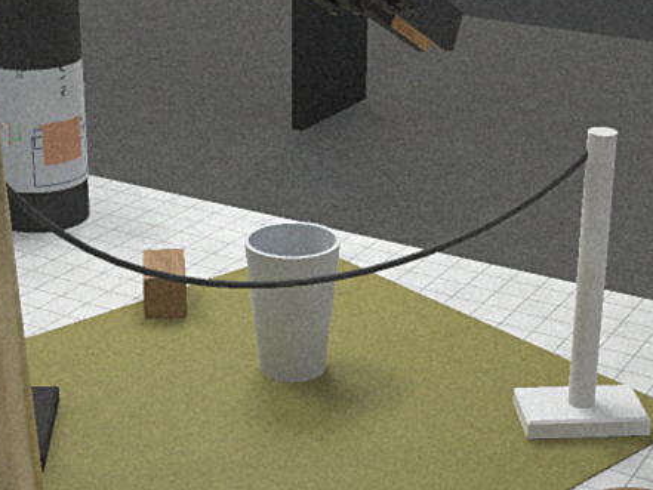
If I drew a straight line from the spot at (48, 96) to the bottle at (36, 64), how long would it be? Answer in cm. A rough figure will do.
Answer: Approximately 3 centimeters
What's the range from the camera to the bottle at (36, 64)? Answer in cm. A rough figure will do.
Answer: Approximately 126 centimeters
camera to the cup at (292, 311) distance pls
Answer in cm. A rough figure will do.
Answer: Approximately 102 centimeters
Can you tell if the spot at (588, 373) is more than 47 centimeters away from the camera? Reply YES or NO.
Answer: YES
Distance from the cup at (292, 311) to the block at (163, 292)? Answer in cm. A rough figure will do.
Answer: Approximately 16 centimeters
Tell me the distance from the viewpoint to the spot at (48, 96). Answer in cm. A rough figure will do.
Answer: Approximately 127 centimeters
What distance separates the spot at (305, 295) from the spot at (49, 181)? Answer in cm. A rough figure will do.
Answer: Approximately 38 centimeters
